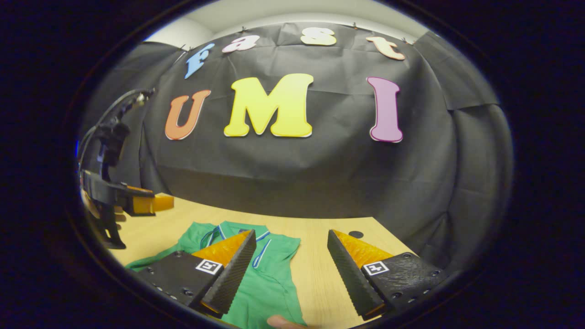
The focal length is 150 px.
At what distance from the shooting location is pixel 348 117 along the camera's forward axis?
1.553ft

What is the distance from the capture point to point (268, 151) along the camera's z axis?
0.517 metres

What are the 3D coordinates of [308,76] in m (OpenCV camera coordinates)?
(0.062, -0.439, 0.500)

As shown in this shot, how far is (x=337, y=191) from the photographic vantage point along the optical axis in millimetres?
526

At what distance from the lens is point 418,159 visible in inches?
17.59

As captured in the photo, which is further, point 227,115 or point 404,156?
point 227,115

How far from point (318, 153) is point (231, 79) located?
1.882ft

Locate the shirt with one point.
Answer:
(269,283)

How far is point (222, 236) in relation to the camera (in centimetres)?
35.6

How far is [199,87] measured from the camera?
542mm

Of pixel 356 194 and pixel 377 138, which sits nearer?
pixel 377 138

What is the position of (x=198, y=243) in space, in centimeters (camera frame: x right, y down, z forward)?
(-26.0, 23.0, 29.0)

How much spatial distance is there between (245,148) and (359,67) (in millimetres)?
660

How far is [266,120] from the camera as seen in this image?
516 millimetres

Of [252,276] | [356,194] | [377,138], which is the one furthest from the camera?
[356,194]

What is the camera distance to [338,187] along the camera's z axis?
0.521m

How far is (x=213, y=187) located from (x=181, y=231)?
261 mm

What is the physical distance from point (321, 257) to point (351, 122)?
49.3 centimetres
